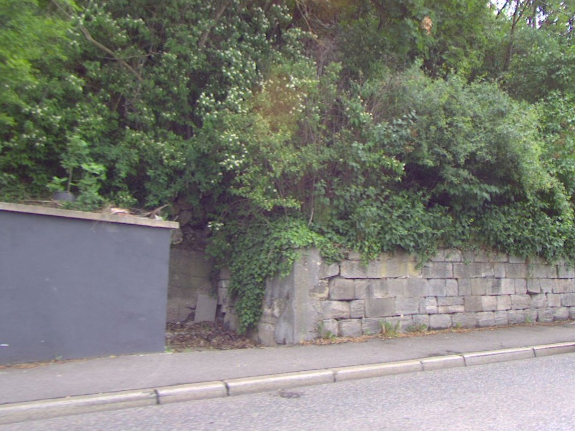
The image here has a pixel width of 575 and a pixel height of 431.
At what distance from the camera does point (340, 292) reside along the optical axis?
8.39 metres

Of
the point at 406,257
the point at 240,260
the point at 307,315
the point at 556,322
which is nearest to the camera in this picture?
the point at 307,315

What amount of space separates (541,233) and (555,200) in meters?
0.91

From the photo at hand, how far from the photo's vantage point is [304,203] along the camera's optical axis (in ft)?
29.6

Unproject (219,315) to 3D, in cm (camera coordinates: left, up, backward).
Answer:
(128, -181, -986)

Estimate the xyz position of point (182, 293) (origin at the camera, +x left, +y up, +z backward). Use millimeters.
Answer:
(1997, -1432, -9966)

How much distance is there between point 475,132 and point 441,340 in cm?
350

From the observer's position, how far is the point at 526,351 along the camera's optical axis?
26.5 feet

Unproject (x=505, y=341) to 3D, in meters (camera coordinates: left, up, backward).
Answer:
(-3.35, -1.87, -8.33)

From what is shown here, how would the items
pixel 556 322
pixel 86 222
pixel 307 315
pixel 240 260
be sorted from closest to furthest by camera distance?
pixel 86 222 → pixel 307 315 → pixel 240 260 → pixel 556 322

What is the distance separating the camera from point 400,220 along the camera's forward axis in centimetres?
914

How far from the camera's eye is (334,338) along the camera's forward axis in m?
7.83

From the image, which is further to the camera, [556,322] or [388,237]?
[556,322]

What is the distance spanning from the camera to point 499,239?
35.2ft

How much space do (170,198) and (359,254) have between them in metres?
3.79

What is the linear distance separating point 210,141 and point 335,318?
11.5ft

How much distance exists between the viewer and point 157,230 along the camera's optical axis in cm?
664

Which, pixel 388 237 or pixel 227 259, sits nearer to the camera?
pixel 388 237

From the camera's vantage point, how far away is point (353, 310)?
8.46m

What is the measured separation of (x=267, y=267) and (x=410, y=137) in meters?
3.19

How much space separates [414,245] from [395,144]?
183 centimetres

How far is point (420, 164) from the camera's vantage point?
10.0 meters

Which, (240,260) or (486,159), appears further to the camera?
(486,159)
